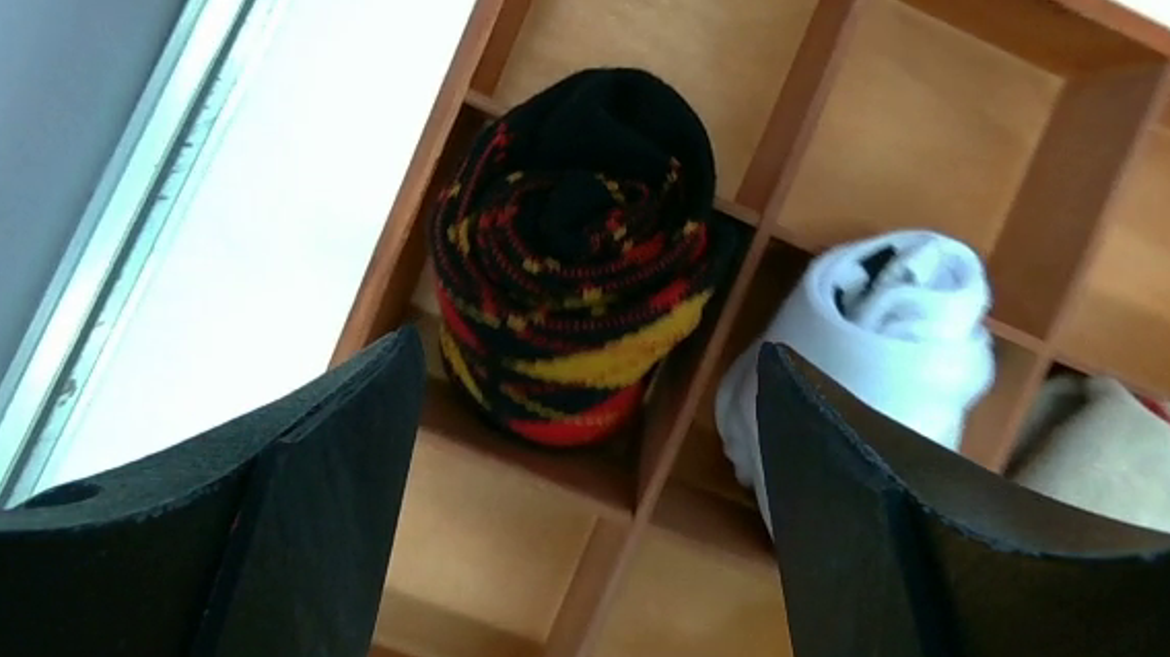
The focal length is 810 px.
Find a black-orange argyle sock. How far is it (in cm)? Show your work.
Position in the image: (573, 256)
Edges: (460, 166), (691, 335)
Size in the image = sqrt((691 - 460)**2 + (335 - 166)**2) = 286 px
Physical size ~ 6.6 cm
Depth = focal length * physical size / size in the image = 810 * 6.6 / 286 = 18.7 cm
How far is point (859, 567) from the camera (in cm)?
8.7
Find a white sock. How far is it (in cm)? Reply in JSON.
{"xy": [882, 328], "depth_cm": 17.9}
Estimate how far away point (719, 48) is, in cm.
24.2
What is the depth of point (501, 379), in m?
0.189
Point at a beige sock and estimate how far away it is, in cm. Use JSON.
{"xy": [1140, 462], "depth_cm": 19.5}
